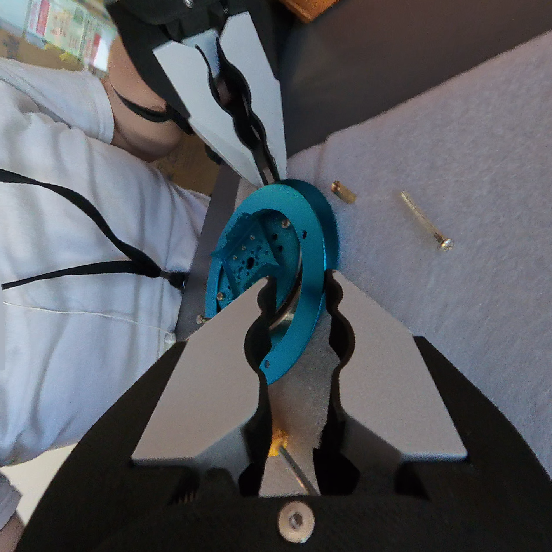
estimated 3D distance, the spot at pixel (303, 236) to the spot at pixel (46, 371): 280 mm
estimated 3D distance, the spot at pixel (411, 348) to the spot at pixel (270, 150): 168 mm
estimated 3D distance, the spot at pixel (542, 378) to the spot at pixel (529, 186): 65 mm
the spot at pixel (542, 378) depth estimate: 86 mm
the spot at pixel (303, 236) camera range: 167 mm
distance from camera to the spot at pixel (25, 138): 324 mm
